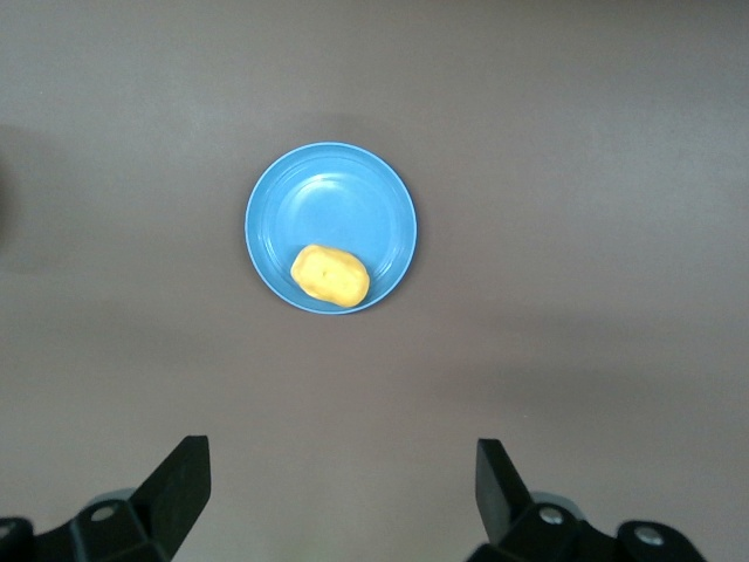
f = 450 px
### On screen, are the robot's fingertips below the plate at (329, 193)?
Yes.

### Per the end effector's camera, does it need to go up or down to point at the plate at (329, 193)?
Go up to aim at the plate at (329, 193).

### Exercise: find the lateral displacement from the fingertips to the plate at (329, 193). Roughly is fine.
Roughly 42 mm to the left for the plate at (329, 193).

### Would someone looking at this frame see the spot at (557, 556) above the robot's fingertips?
No.

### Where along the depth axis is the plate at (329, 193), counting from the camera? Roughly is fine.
That's 536 mm.

